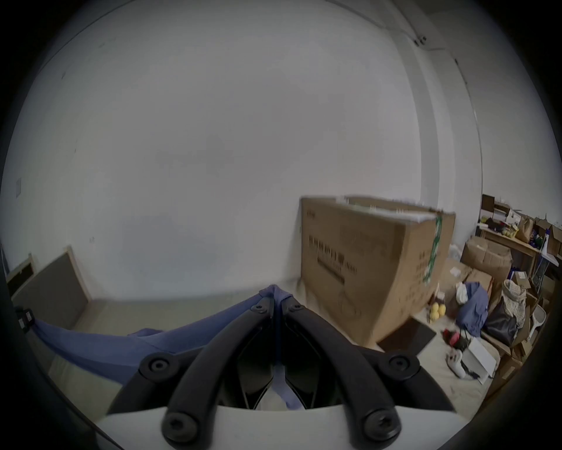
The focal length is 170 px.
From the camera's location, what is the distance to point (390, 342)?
0.456 metres

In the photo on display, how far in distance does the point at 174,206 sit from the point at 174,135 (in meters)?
0.337

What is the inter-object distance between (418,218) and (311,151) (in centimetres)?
64.0

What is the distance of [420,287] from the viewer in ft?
1.501

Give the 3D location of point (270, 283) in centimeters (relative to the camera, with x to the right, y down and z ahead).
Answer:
(-6.5, 34.0, 94.5)

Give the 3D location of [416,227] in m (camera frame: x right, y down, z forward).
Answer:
(0.353, 0.005, 0.339)

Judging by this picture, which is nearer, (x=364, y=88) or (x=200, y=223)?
(x=200, y=223)

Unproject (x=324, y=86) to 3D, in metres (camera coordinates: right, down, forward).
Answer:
(0.256, -0.816, 0.731)

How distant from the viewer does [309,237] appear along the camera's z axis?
2.766 ft

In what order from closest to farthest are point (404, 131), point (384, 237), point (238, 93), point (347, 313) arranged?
point (384, 237) → point (347, 313) → point (238, 93) → point (404, 131)

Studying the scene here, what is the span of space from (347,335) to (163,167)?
1.087m

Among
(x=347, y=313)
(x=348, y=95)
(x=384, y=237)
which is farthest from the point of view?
(x=348, y=95)

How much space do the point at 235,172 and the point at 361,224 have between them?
0.583 meters

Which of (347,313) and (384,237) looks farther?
(347,313)

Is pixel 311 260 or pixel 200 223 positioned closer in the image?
pixel 200 223

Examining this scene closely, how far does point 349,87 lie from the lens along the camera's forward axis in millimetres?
776

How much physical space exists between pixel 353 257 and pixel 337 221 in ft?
0.496

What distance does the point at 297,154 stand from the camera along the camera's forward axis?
2.642 feet

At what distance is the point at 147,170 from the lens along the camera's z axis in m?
0.587

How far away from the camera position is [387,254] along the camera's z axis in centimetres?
38.9

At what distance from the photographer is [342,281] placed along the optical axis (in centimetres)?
59.8

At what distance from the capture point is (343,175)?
93.1cm

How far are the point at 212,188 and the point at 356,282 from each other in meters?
0.716
